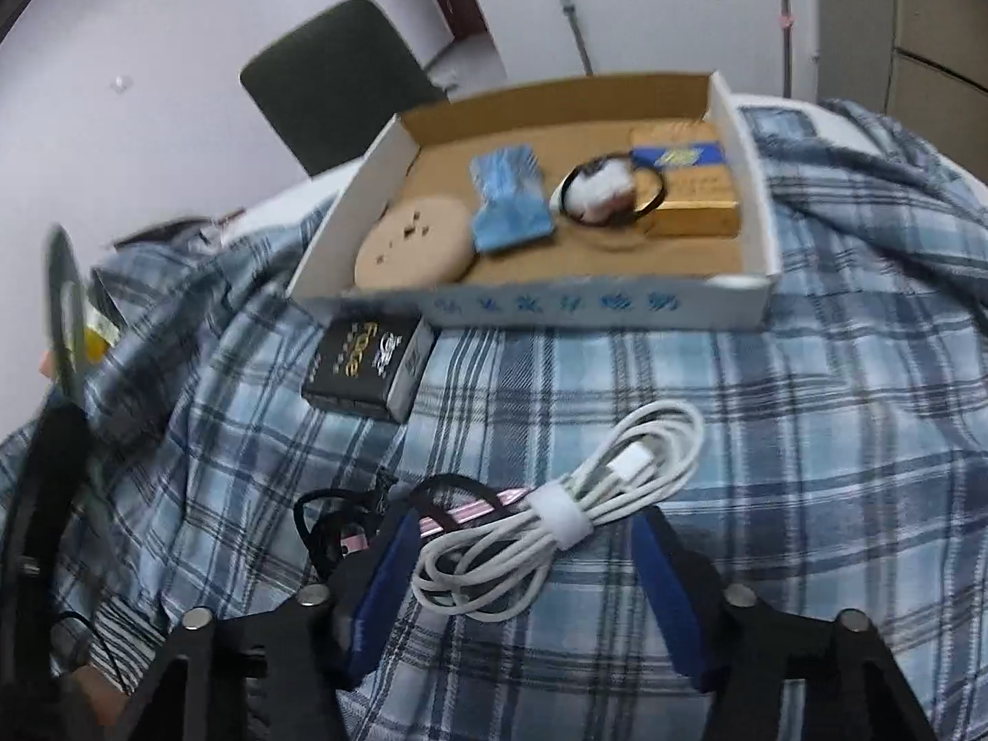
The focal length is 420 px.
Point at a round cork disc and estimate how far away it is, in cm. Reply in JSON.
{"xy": [413, 250], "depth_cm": 22.5}
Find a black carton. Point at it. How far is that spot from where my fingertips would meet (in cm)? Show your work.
Where the fingertips would meet: pixel (524, 519), depth ≈ 12.9 cm
Black carton: pixel (365, 371), depth ≈ 19.2 cm
Ahead = object depth - fingertip depth = 19.2 - 12.9 = 6.3 cm
Right of the fingertips ≈ -7.5 cm
Down from the fingertips ≈ -5.2 cm
Straight-line distance = √(ahead² + right² + down²) = √(6.3² + (-7.5)² + (-5.2)²) = 11.1 cm
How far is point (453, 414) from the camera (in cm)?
19.0
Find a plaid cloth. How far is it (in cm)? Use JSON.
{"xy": [799, 495], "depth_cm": 13.3}
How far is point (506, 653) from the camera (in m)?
0.140
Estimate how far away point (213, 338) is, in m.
0.256
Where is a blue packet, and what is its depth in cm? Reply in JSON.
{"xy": [506, 202], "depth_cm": 19.8}
